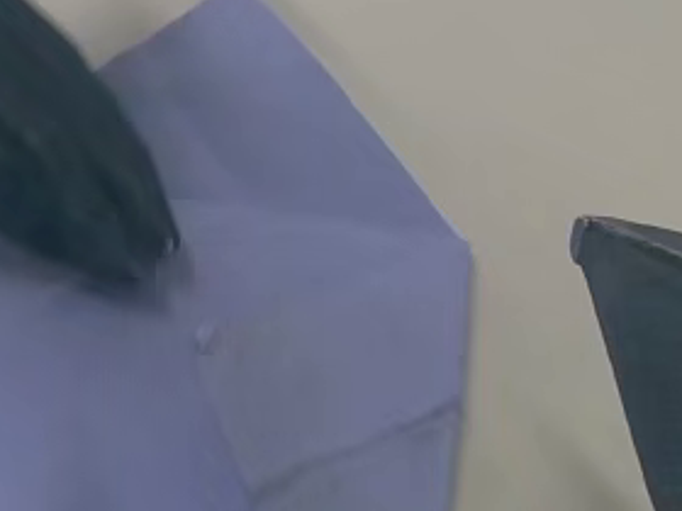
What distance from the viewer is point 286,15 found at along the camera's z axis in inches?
7.78

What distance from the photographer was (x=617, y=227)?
9.9cm

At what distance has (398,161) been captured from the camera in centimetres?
17.6

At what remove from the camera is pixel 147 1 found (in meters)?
0.197

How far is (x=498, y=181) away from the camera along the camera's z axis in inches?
6.88

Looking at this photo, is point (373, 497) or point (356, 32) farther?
point (356, 32)

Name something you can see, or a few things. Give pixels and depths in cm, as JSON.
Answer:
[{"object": "paper", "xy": [320, 378], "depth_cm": 15.0}]

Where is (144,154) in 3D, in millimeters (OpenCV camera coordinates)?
(-32, -16, 150)

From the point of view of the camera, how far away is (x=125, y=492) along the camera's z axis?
138mm

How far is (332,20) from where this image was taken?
0.197 m

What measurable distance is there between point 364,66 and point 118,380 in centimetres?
8.2

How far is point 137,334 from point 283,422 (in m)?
0.027

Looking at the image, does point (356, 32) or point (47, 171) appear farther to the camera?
point (356, 32)

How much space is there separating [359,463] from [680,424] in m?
0.063

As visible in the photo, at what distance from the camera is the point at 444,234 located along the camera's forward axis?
0.168m

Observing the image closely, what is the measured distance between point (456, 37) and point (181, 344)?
0.293 ft

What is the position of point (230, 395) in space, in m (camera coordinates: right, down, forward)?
(-0.017, 0.021, 0.147)
